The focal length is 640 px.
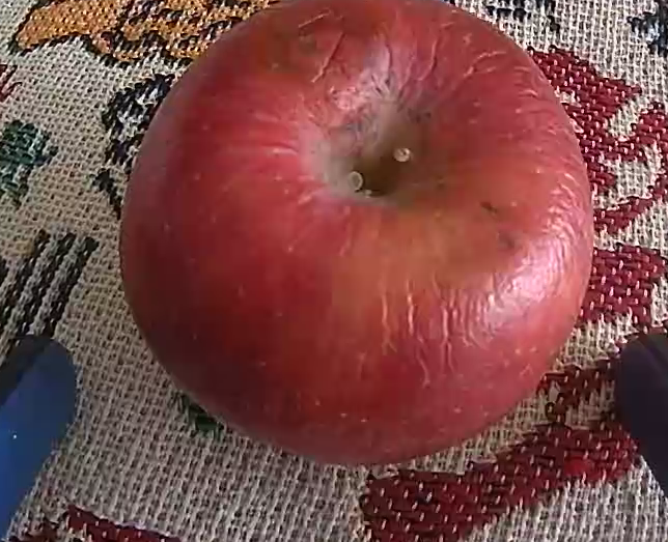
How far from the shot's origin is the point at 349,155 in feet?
0.262

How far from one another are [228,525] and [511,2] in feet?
0.438

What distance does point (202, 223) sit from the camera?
7.3 cm

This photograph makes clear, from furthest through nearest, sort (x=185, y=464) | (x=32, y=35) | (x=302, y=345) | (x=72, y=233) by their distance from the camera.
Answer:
1. (x=32, y=35)
2. (x=72, y=233)
3. (x=185, y=464)
4. (x=302, y=345)

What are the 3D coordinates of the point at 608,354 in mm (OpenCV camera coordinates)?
(51, 17, 112)

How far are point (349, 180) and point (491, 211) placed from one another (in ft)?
0.059

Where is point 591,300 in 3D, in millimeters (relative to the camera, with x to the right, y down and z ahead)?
(50, 7, 117)

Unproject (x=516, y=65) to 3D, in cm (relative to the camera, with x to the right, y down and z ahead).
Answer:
(2.6, -2.9, 8.5)

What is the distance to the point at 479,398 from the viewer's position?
7.6 cm

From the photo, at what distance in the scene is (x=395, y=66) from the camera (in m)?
0.082

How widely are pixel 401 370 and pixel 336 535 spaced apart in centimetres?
4.5

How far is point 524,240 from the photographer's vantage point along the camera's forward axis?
7.5 cm

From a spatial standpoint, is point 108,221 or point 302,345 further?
point 108,221

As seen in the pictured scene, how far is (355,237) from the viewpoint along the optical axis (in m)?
0.072

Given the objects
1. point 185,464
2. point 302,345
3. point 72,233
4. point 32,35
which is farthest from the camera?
point 32,35

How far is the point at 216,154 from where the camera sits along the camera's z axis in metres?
0.075

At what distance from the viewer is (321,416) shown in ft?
0.245

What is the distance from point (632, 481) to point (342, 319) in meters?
0.068

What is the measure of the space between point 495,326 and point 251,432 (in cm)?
3.4

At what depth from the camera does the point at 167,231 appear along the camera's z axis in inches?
2.95

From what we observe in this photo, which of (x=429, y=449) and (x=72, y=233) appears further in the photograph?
(x=72, y=233)
